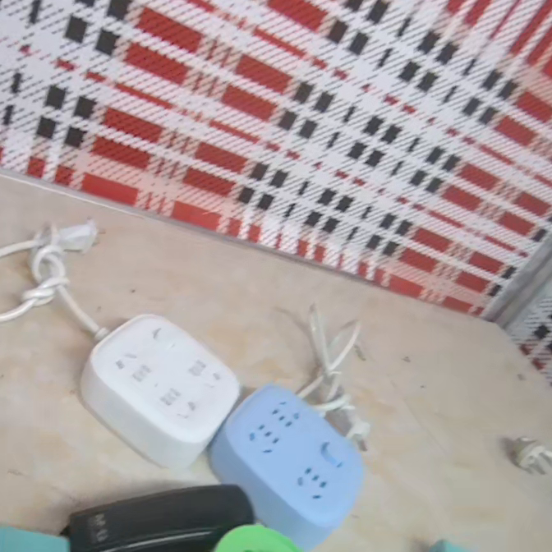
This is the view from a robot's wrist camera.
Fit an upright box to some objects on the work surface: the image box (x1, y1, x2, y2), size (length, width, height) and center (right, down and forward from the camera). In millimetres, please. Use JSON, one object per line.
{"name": "white square power strip", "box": [80, 315, 240, 468], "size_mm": [95, 87, 31], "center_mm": [-84, 80, 379]}

